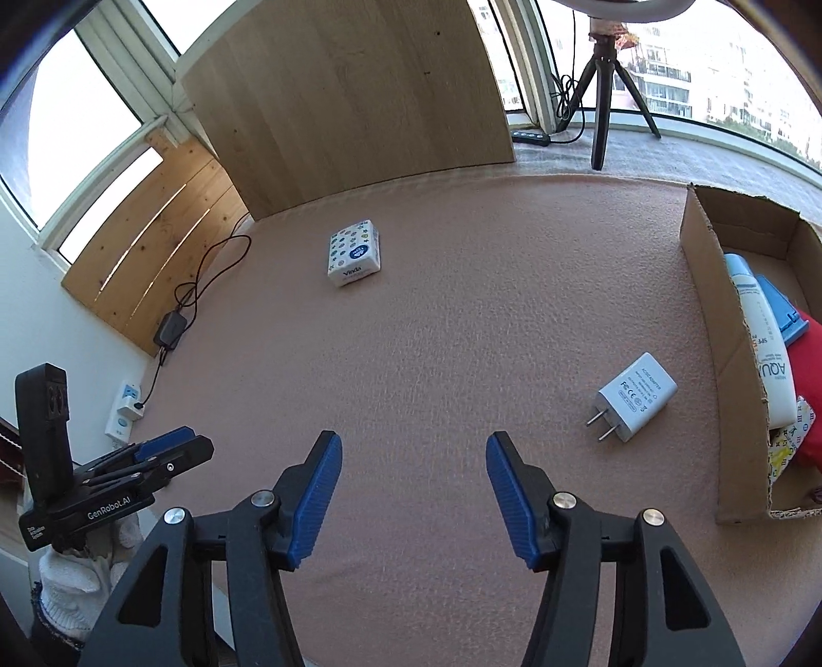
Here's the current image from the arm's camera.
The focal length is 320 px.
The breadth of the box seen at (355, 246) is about 5.8 centimetres.
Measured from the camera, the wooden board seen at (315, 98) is 35.1 centimetres away.
